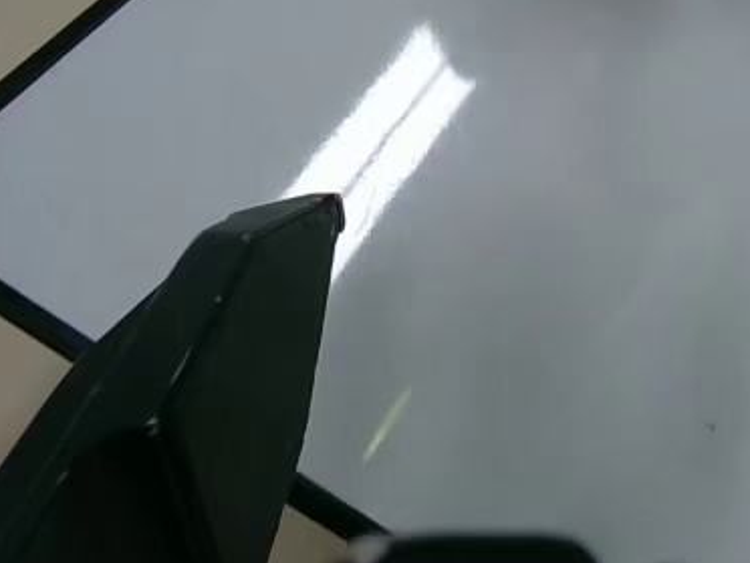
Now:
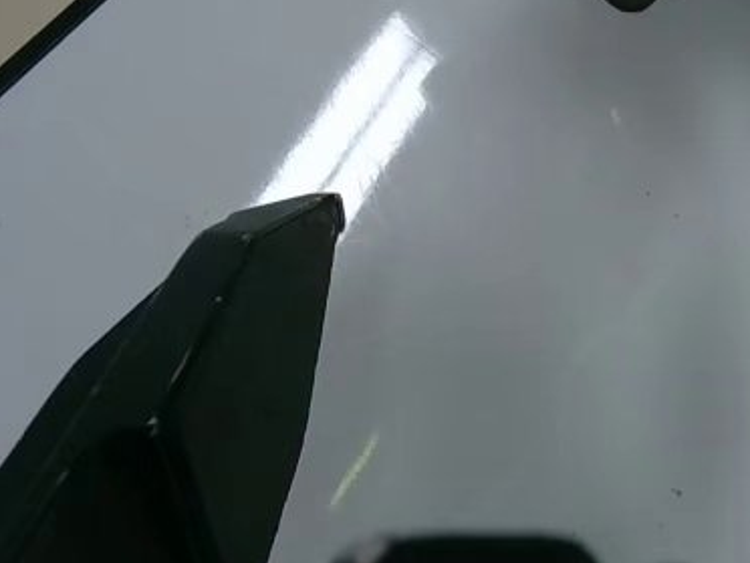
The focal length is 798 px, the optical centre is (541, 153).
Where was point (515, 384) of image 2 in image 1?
[559, 315]
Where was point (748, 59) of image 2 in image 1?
out of view
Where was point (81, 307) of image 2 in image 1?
[163, 202]
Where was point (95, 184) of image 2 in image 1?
[180, 93]
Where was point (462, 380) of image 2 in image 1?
[509, 306]
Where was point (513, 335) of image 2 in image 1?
[559, 270]
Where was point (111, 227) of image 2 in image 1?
[193, 132]
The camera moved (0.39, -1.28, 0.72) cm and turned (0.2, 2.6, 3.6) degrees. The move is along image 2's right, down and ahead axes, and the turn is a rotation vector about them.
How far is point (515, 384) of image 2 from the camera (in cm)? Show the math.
Match in image 1: (559, 315)
Lens distortion: small
With the camera's turn undone = (559, 315) rotated by (-0.2, -2.6, -3.6) degrees = (533, 318)
Shift in y = 318 − 384 = -66 px
Pixels from centre = 318 − 153 = 165 px
Depth = (focal length × move down − pixels from centre × move ahead) ÷ shift = (798 × (-1.28) − 165 × 0.72) ÷ (-66) = (-1021.44 − 118.8) ÷ (-66) = -1140.24 ÷ (-66) = 17.3 cm
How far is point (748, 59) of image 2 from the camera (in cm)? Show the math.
Match in image 1: out of view, so can't triangulate
Depth by eye ≈ 24.0 cm
